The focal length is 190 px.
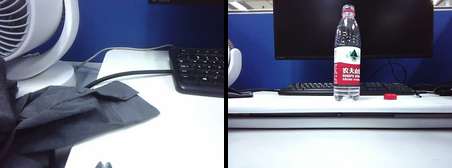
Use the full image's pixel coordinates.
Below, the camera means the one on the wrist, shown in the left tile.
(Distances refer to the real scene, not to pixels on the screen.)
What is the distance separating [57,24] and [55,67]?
11.9 centimetres

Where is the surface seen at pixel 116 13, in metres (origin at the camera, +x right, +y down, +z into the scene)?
(0.013, -0.176, 0.488)

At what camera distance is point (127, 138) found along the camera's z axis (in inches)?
9.41

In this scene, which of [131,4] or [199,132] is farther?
[131,4]

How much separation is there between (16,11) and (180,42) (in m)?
0.40

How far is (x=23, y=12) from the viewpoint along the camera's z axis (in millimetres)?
273

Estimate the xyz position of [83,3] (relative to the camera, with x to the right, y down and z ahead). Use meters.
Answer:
(-0.070, -0.196, 0.482)

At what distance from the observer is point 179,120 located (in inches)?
10.56

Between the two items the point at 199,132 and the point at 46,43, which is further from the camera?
the point at 46,43

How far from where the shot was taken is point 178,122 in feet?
0.87

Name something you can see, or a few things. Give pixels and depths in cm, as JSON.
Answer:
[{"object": "white fan", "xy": [26, 26], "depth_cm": 27.2}]

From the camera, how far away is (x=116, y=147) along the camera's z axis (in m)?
0.23

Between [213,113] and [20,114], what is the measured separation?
0.26m

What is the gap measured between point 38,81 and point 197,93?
28.6 cm

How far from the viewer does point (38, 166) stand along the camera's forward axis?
0.625ft

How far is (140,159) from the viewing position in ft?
0.70

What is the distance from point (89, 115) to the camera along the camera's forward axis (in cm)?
23.7

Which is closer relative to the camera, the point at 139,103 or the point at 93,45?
the point at 139,103
